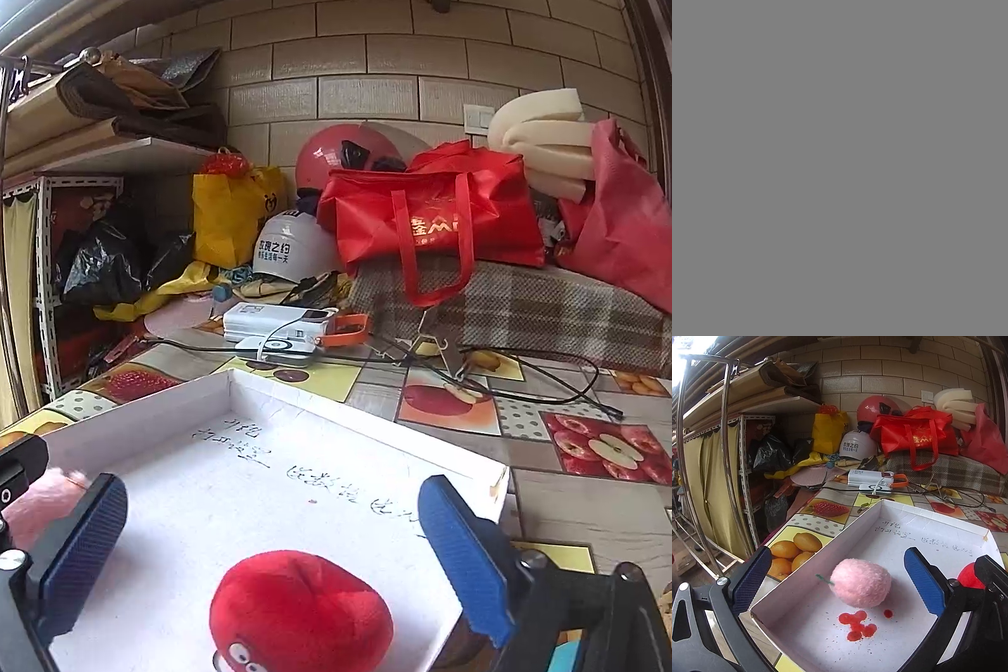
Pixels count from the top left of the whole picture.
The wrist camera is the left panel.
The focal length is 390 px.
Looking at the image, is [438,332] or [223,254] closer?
[438,332]

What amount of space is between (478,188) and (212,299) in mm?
587

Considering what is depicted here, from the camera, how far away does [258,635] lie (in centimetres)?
8.7

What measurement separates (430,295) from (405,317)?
0.066 m

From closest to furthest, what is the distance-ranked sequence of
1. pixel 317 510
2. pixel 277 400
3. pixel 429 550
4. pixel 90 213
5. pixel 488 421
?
pixel 429 550 → pixel 317 510 → pixel 277 400 → pixel 488 421 → pixel 90 213

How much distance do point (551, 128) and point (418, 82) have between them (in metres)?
0.425

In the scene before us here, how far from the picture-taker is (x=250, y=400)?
33.1 centimetres

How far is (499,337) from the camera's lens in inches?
25.72

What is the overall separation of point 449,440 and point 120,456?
27.0 cm

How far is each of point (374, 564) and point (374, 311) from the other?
549 millimetres

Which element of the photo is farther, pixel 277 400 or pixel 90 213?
pixel 90 213

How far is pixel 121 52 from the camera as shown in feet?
3.306

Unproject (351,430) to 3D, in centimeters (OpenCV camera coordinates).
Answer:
(1.3, 6.9, 28.2)

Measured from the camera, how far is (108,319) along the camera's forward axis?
980 mm

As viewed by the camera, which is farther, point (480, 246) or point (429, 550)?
point (480, 246)

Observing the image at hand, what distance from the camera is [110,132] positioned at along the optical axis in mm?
561

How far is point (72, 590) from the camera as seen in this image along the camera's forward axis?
2.30 inches

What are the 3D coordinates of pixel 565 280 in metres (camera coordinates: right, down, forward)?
(0.404, -0.102, 0.595)

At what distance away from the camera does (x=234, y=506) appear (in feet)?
0.725

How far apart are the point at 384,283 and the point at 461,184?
0.225 meters

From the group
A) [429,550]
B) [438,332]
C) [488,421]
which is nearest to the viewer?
[429,550]

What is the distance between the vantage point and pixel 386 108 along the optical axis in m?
0.904

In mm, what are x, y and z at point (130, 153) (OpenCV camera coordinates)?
(-418, -403, 685)
